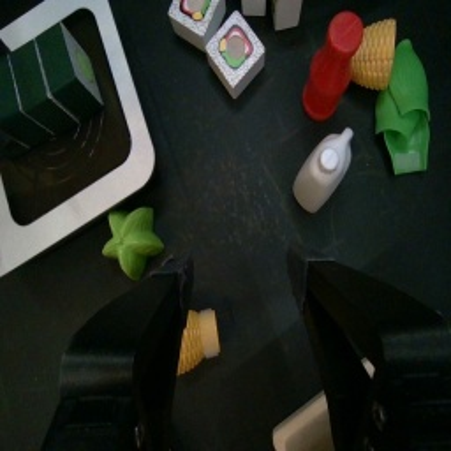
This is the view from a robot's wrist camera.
How wide should I open the fingers to get around the white bottle (cm)?
=> ~2.3 cm.
Distance from camera: which is greater, the green star or the white bottle?
=> The green star.
